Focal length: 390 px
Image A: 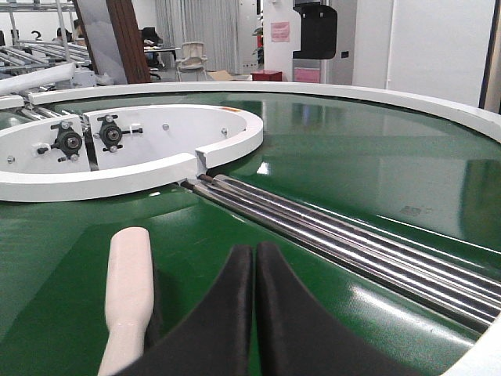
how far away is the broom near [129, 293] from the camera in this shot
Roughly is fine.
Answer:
~304 mm
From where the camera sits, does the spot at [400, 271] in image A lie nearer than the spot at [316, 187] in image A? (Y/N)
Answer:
Y
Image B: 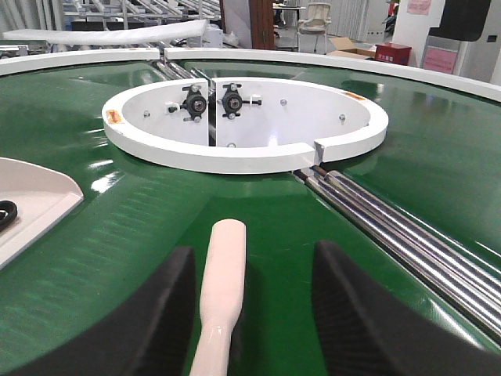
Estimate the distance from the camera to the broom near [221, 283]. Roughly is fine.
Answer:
~349 mm
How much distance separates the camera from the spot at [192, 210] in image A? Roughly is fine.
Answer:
~572 mm
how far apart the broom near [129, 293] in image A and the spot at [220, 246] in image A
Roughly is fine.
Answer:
~180 mm
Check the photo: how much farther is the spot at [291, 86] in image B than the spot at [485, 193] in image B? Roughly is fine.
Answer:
~491 mm
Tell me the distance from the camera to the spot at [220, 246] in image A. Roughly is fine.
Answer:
~475 mm
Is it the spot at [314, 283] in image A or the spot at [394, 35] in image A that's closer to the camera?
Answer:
the spot at [314, 283] in image A
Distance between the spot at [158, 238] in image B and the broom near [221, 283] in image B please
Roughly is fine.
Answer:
~174 mm
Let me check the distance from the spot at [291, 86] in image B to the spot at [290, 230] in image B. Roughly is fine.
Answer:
~711 mm
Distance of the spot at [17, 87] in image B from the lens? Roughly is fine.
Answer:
~1094 mm
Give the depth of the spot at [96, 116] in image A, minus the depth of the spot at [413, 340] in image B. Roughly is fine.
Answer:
1007 mm
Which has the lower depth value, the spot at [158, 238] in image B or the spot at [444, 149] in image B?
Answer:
the spot at [158, 238] in image B
